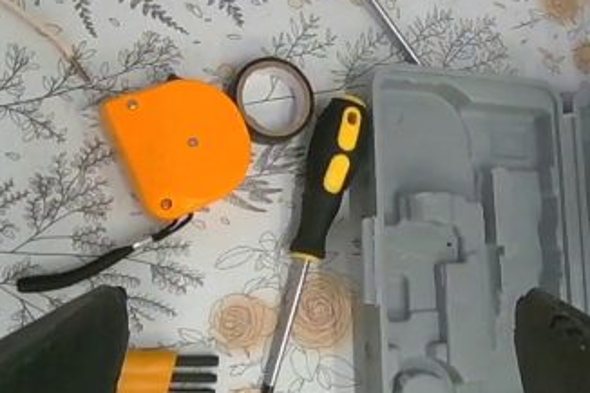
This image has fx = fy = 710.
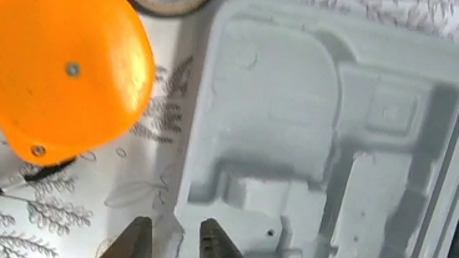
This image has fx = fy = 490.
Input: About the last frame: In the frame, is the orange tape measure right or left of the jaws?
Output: Left
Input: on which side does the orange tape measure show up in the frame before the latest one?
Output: Left
